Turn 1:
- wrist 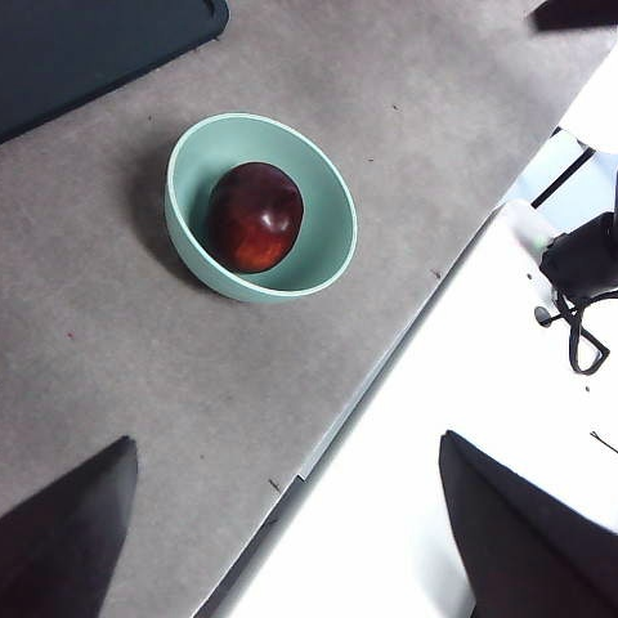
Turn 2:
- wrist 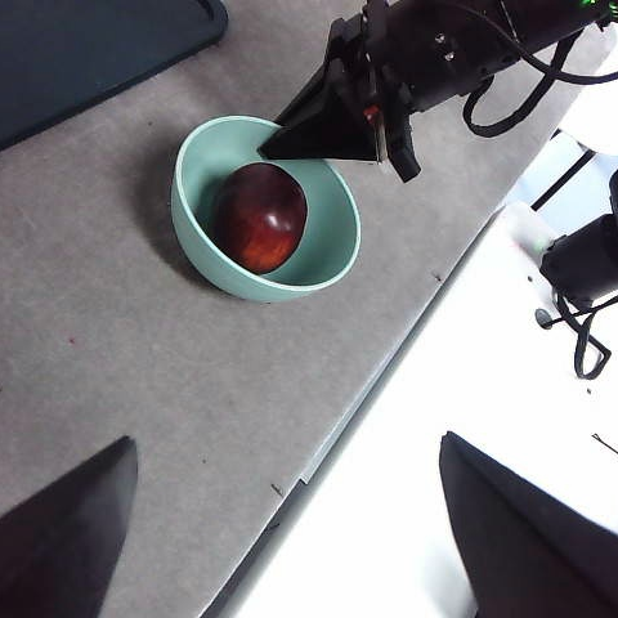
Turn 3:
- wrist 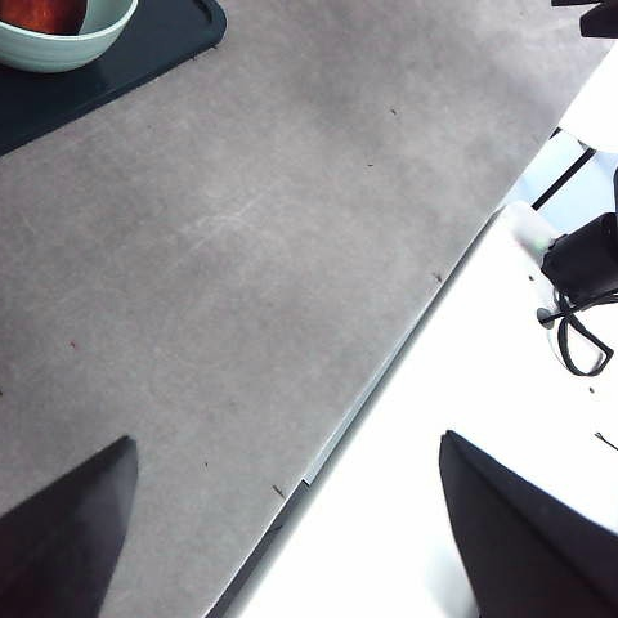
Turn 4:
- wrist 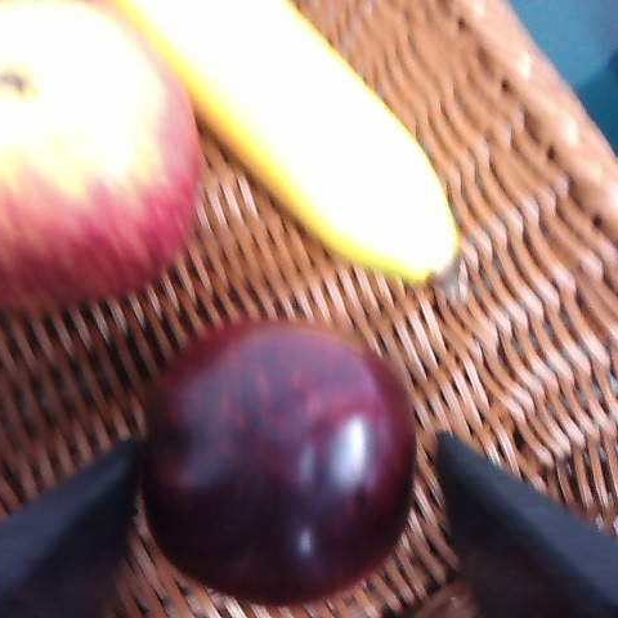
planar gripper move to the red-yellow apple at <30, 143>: 1.9 inches to the left / 2.4 inches up
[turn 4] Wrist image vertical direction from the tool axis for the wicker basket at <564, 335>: up
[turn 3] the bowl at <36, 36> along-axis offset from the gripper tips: 9.4 inches
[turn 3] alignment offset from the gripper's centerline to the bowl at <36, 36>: 5.4 inches to the left / 3.9 inches up
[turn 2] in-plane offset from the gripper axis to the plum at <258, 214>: 0.8 inches to the left / 0.2 inches up
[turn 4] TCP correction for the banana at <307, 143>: 0.1 inches to the right / 2.3 inches up
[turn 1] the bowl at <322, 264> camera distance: 14.6 inches
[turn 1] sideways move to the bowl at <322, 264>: 0.8 inches to the right
